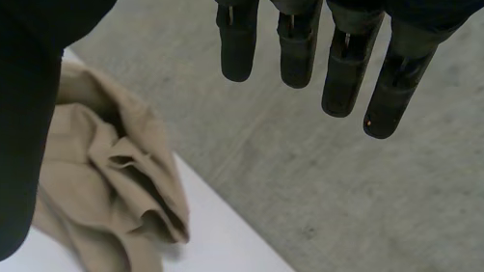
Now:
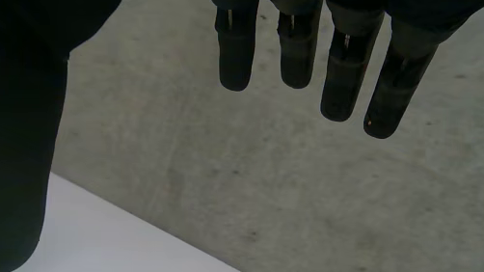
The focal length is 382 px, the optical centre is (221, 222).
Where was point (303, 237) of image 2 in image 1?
[361, 250]
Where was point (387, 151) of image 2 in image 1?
out of view
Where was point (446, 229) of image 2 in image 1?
out of view
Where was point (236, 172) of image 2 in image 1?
[314, 163]
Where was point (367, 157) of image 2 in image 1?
[460, 189]
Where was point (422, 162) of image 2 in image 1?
out of view
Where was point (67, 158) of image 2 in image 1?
[150, 101]
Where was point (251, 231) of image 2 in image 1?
[310, 226]
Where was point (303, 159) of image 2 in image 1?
[389, 170]
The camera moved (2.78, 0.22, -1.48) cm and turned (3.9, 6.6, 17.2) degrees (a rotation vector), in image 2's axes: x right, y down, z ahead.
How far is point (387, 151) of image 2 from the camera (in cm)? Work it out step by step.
Match in image 1: out of view, so can't triangulate
Depth ≈ 61.5 cm
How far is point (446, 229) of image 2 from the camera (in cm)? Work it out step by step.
Match in image 1: out of view, so can't triangulate
Depth ≈ 61.1 cm
